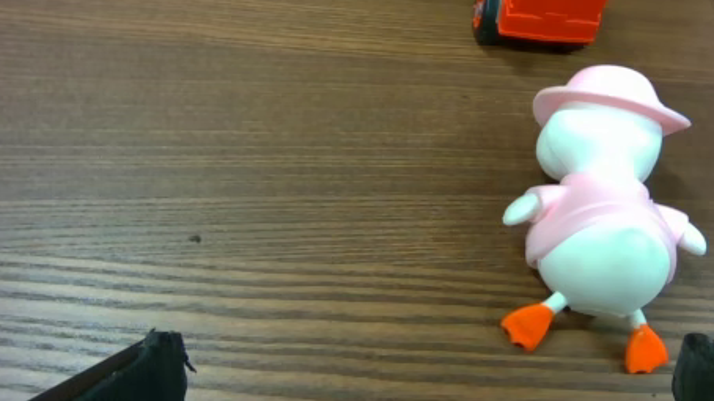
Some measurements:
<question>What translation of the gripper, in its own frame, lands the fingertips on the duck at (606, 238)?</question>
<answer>Right by 2.4 in, then down by 1.0 in, then forward by 3.2 in</answer>
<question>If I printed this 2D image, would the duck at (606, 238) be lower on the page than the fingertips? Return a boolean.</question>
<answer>False</answer>
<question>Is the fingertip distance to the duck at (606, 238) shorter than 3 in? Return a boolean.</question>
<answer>False</answer>
